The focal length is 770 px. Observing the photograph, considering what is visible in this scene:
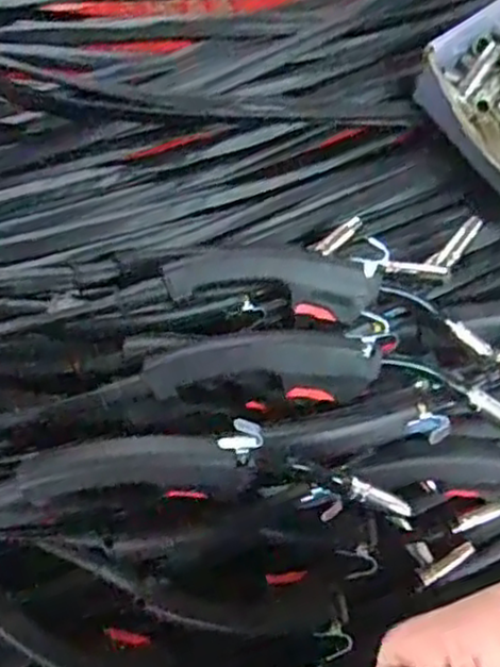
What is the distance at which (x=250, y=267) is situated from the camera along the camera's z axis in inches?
24.23

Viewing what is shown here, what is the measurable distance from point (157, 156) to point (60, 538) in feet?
1.22

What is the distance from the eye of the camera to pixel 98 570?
0.57m

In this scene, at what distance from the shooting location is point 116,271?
640mm

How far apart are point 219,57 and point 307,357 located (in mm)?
363

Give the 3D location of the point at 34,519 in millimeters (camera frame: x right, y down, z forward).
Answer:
(-163, 141, 568)

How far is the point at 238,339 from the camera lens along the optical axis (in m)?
0.56

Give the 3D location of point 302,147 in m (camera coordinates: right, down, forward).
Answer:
(0.049, -0.173, 0.750)

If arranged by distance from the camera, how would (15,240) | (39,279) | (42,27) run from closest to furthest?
(39,279) → (15,240) → (42,27)

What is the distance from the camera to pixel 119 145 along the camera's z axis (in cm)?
75.4

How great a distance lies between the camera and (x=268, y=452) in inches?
21.83

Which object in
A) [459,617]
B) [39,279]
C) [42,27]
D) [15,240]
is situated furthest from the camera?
[42,27]

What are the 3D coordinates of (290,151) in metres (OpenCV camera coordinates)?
(0.038, -0.169, 0.746)

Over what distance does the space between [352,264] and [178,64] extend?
30.1 cm

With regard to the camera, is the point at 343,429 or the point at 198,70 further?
the point at 198,70

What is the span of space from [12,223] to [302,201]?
0.889 ft

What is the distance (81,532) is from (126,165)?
1.169ft

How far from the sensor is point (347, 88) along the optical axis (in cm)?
76.5

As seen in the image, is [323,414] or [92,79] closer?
[323,414]

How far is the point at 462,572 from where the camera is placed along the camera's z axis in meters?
0.63

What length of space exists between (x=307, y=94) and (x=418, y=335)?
27.6 centimetres

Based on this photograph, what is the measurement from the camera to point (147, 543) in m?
0.58

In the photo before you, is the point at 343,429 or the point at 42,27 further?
the point at 42,27
